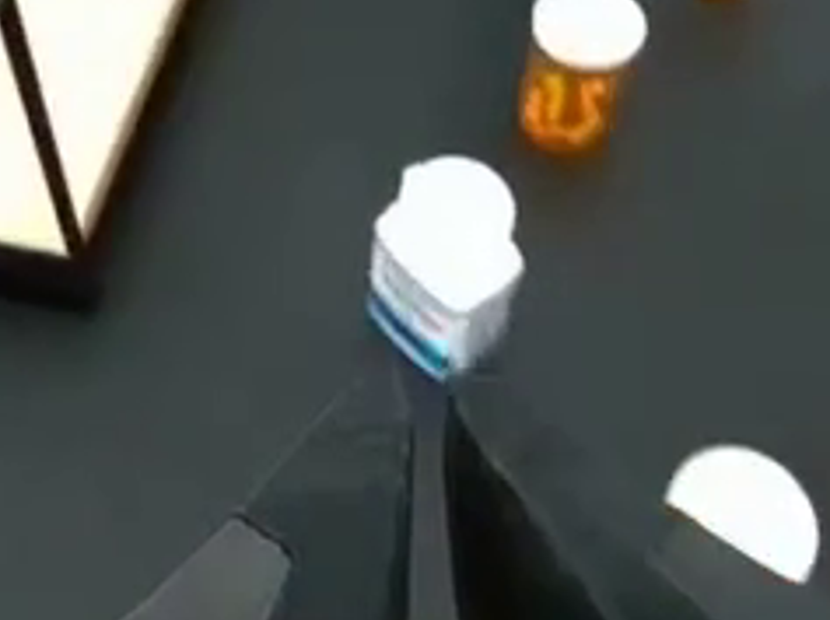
- I need the image direction: is the white cap near column 593, row 26 up or down from the white bottle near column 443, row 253 in this shot?
- Up
- To get to the white cap near column 593, row 26 in this view, which way must the white bottle slide, left or right?
- Right
- I need to know whether the white bottle is too wide for fingers that open to 0.96 inches. Is it? True or false?
- True
